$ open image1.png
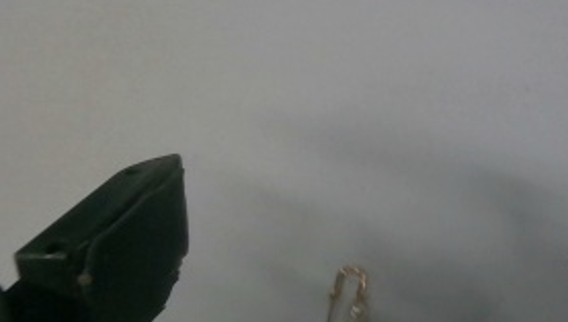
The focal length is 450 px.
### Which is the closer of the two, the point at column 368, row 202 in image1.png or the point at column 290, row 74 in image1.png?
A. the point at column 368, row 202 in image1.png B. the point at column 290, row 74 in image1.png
A

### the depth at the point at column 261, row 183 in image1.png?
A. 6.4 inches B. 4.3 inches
A

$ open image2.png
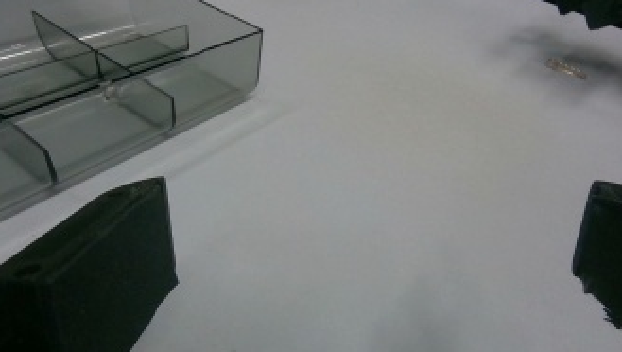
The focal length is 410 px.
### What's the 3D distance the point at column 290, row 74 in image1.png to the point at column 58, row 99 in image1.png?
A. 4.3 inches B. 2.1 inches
A

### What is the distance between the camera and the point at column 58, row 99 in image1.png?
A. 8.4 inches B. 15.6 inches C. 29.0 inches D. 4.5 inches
A

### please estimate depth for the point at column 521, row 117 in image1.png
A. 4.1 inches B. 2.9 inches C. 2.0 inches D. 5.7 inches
D

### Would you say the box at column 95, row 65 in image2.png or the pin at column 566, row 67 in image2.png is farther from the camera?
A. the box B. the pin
B

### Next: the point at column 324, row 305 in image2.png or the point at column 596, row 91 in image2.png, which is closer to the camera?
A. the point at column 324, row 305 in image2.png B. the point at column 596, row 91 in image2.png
A

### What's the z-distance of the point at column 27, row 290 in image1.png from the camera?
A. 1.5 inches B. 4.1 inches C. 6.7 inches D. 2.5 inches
D

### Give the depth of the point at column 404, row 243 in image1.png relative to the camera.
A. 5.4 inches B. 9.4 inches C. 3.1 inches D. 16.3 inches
A

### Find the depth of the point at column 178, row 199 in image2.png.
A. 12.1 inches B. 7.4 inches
B

